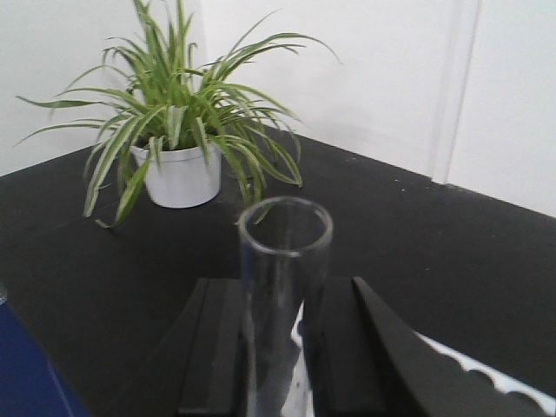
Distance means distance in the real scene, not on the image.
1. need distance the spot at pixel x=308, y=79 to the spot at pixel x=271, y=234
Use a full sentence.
The estimated distance from the spot at pixel x=271, y=234 to the spot at pixel x=308, y=79 is 0.971 metres.
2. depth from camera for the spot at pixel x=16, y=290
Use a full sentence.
The photo places the spot at pixel x=16, y=290 at a depth of 0.626 metres.
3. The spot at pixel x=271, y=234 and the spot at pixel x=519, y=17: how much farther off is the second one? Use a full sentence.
Relative to the spot at pixel x=271, y=234, the spot at pixel x=519, y=17 is further back by 0.591 metres.
